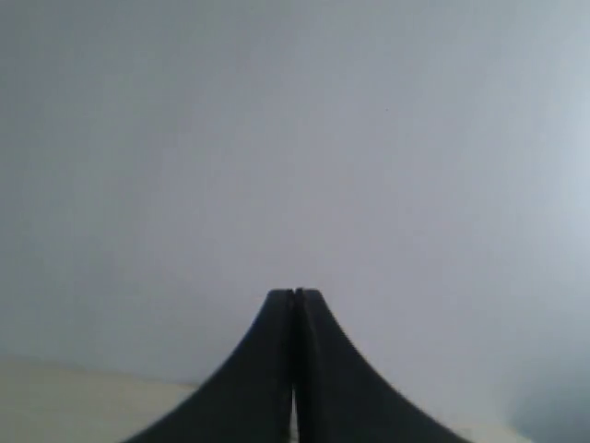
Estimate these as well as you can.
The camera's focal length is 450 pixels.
What distance is the point at x=535, y=149 from the camera at?
72.7 cm

Please compare the point at x=448, y=189 and the point at x=174, y=150 and say which is nearer to the camera.
the point at x=174, y=150

I want to know how far the point at x=70, y=101 is from the camera.
51.5 cm

Range to the point at x=552, y=89?
70.2 cm

Tell me the distance from the viewpoint to the point at x=30, y=196.
53.3 cm

Where along the depth axis is the point at x=230, y=92, counting from the camera?
56.3 cm

For the log: distance between the point at x=30, y=196 and the point at x=174, y=150?
17.1 cm

Not the pixel distance, the real one: how far is the point at x=230, y=92 from the point at x=535, y=149?
49.2 cm

